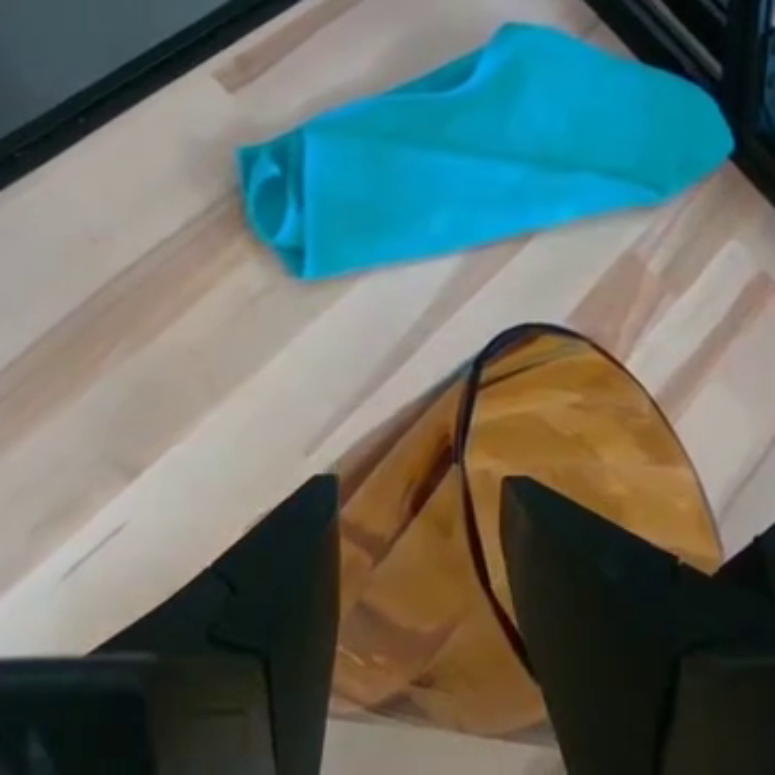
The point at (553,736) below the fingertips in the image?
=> Yes
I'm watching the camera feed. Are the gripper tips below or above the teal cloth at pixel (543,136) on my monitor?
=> Below
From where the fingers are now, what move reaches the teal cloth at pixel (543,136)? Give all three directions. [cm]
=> Right: 8.6 cm, up: 5.2 cm, forward: 32.7 cm
